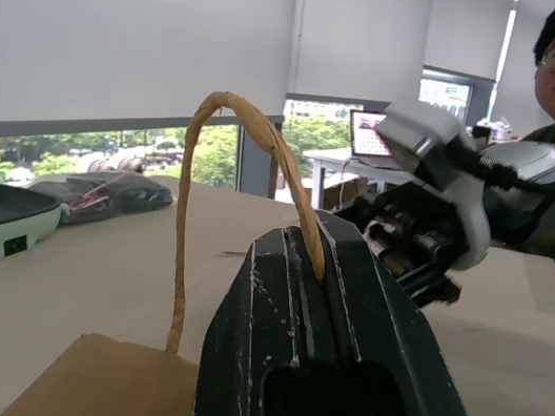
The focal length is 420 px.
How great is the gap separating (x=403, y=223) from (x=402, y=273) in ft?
0.10

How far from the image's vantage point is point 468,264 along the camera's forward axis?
0.819ft

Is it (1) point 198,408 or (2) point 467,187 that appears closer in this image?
(1) point 198,408

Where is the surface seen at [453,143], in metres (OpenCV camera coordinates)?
(0.084, -0.031, 0.201)

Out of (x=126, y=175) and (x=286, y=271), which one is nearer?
(x=286, y=271)

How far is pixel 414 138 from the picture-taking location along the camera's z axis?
7.92 inches

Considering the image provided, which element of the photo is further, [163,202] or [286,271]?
[163,202]

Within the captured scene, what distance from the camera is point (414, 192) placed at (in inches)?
9.96

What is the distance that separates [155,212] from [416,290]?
510 millimetres

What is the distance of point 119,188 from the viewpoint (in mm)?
628

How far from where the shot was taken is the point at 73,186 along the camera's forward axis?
1.953ft

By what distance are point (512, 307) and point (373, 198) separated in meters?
0.30

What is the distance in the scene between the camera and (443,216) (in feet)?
0.79

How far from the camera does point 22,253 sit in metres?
0.47

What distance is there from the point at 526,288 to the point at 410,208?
0.37m

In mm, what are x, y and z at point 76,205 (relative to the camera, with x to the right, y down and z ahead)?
(-274, -4, 557)

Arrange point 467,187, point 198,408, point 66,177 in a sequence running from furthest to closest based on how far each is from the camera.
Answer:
point 66,177, point 467,187, point 198,408

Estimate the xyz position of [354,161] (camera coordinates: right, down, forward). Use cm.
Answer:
(27.9, -17.0, 151.9)

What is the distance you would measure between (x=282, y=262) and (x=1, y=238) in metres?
0.49

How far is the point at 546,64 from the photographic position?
0.91 metres

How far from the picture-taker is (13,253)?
46.7cm

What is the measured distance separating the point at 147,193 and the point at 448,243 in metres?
0.52

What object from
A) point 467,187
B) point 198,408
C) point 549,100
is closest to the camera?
point 198,408
